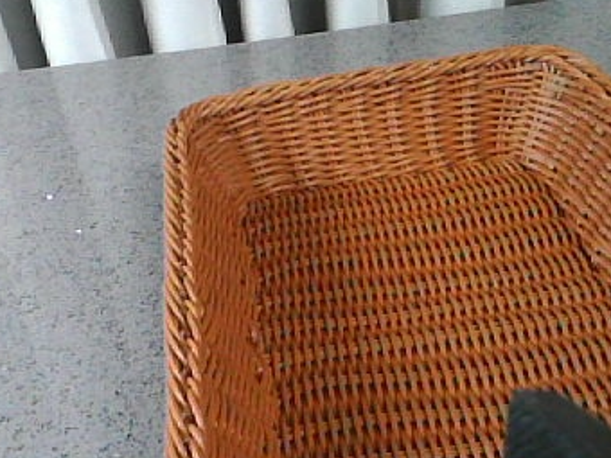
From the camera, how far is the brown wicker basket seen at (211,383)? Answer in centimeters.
34.0 cm from the camera.
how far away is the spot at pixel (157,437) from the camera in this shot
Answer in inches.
15.4 in from the camera.
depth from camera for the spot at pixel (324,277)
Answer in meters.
Its depth is about 0.452 m.
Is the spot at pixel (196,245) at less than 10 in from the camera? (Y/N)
N
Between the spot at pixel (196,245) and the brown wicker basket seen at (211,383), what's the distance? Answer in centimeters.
approx 8.8 cm
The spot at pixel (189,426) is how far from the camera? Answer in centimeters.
Somewhere near 30.8 cm.
